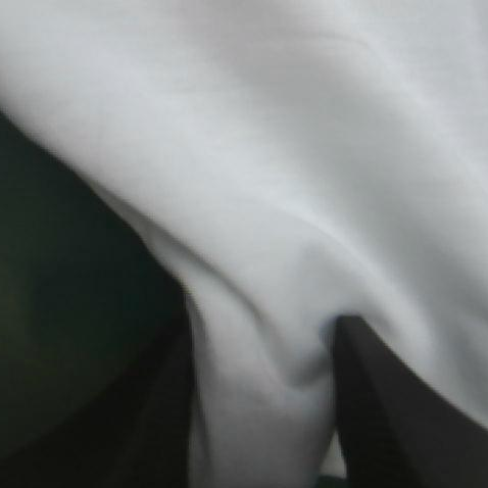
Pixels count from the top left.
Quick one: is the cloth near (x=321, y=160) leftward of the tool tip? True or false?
False.
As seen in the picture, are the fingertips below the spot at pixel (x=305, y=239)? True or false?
True.
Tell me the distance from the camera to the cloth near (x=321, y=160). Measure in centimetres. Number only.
11.8
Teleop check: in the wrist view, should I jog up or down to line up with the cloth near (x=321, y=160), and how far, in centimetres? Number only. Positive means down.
-4.3
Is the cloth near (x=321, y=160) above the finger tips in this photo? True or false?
True.
